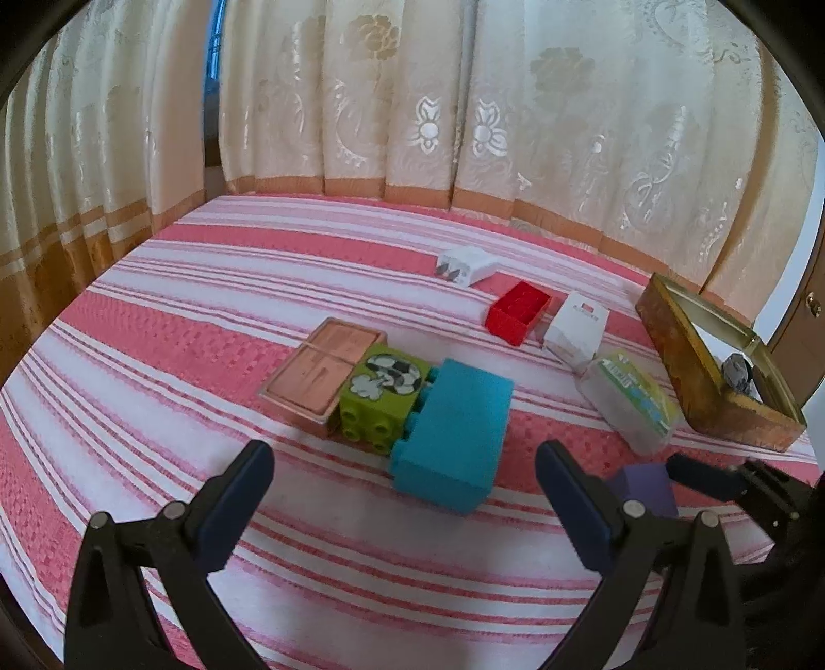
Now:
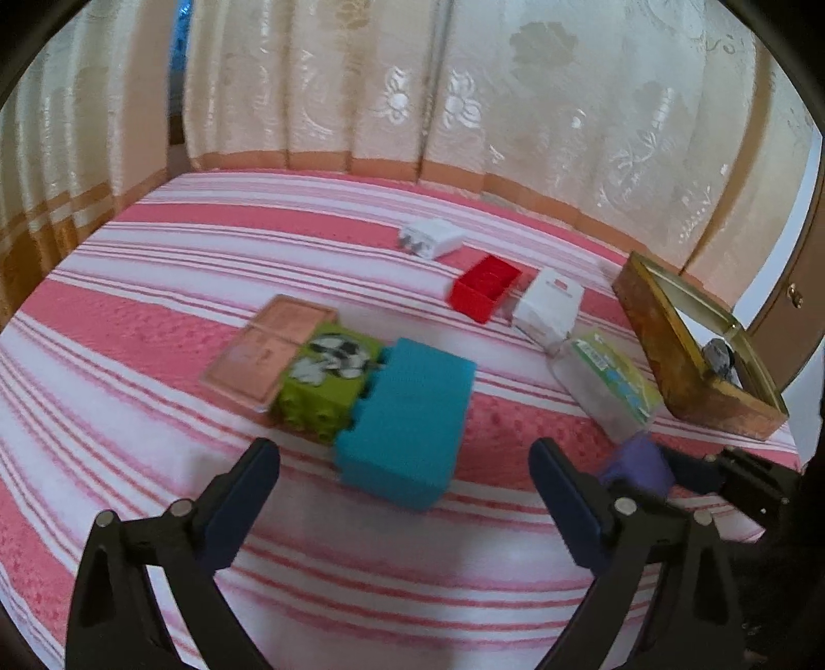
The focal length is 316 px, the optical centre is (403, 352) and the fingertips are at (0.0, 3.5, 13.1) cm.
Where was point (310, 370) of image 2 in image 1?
[367, 387]
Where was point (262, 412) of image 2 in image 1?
[321, 423]
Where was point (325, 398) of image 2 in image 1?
[381, 411]
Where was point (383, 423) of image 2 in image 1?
[433, 435]
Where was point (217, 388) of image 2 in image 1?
[276, 402]
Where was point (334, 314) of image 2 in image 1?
[383, 336]
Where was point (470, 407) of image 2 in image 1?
[508, 421]
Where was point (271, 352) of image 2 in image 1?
[326, 370]
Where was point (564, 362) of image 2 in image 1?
[591, 381]
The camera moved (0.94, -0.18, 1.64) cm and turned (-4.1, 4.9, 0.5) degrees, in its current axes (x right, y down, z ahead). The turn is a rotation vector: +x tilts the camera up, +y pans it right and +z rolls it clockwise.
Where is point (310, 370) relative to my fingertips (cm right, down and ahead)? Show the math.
Same point in image 1: (367, 387)
Lens distortion: too large to triangulate
Depth by eye: about 12.0 cm
Right of the camera: about -3.7 cm
Down from the camera: about 0.7 cm
From the fingertips = (right, down, depth) - fingertips = (-3.7, 0.7, 12.0) - (0.0, 3.5, 13.1) = (-3.7, -2.8, -1.1) cm
Between the fingers? no
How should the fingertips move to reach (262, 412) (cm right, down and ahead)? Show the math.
Same point in image 1: (321, 423)
Lens distortion: too large to triangulate
Depth by eye: about 11.9 cm
Right of the camera: about -5.8 cm
Down from the camera: about 2.5 cm
From the fingertips = (right, down, depth) - fingertips = (-5.8, 2.5, 11.9) - (0.0, 3.5, 13.1) = (-5.8, -1.0, -1.2) cm
Between the fingers? no
